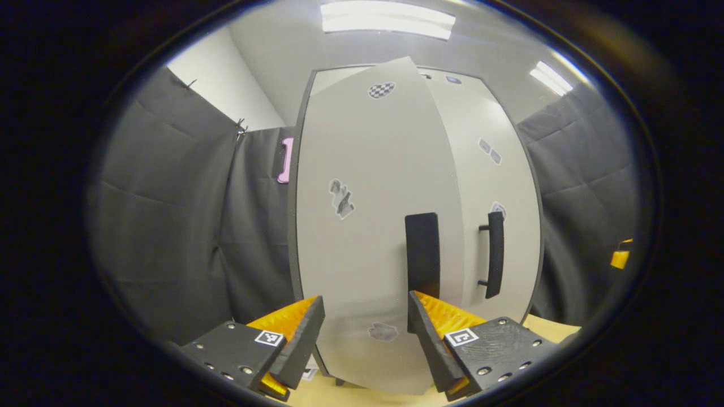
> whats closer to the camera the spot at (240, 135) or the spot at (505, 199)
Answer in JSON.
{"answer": "spot at (505, 199)"}
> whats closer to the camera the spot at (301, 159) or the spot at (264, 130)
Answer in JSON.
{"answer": "spot at (301, 159)"}
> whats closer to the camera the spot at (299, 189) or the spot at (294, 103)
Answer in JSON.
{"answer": "spot at (299, 189)"}
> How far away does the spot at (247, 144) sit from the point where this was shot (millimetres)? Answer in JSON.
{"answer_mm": 1012}
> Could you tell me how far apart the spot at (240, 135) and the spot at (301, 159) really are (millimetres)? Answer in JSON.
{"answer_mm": 1156}
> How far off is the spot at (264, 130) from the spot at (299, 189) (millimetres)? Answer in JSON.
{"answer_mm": 1124}
